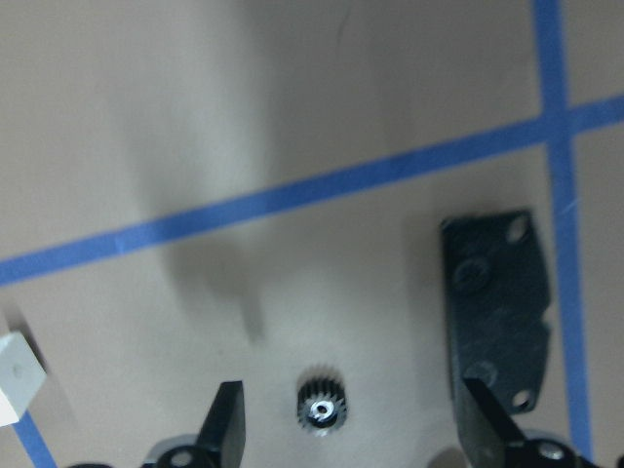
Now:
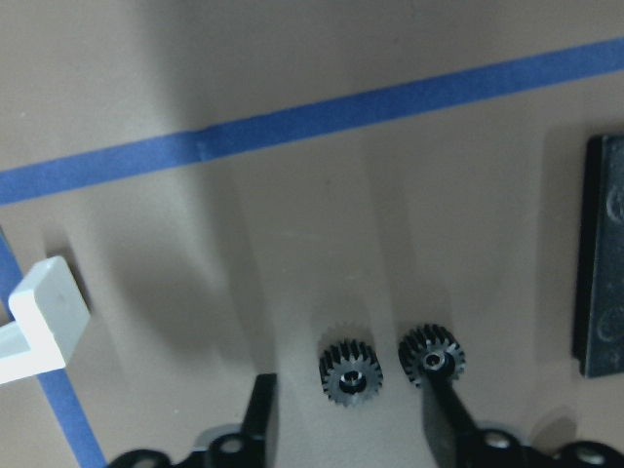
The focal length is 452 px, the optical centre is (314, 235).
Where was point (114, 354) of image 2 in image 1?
[67, 404]
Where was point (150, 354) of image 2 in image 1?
[94, 404]
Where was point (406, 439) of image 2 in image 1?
out of view
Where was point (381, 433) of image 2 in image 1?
out of view
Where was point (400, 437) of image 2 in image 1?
out of view
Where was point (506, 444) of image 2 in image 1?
on the gripper
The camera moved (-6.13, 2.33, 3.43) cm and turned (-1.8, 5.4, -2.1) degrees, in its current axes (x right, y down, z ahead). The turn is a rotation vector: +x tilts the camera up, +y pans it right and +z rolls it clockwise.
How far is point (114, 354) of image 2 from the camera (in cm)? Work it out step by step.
Match in image 1: (67, 404)
Lens distortion: small
Corrected for the turn = (67, 404) rotated by (1.8, -5.4, 2.1) degrees = (6, 387)
Parallax in x = 6 − 114 = -108 px
Pixels from centre = 6 − 314 = -308 px
Depth = (focal length × move right − pixels from centre × move ahead) ÷ parallax = (452 × (-6.13) − (-308) × 3.43) ÷ (-108) = (-2770.76 − (-1056.44)) ÷ (-108) = -1714.32 ÷ (-108) = 15.9 cm
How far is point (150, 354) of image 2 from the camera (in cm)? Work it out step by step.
Match in image 1: (94, 404)
Lens distortion: small
Corrected for the turn = (94, 404) rotated by (1.8, -5.4, 2.1) degrees = (35, 387)
Parallax in x = 35 − 150 = -115 px
Pixels from centre = 35 − 314 = -279 px
Depth = (focal length × move right − pixels from centre × move ahead) ÷ parallax = (452 × (-6.13) − (-279) × 3.43) ÷ (-115) = (-2770.76 − (-956.97)) ÷ (-115) = -1813.79 ÷ (-115) = 15.8 cm
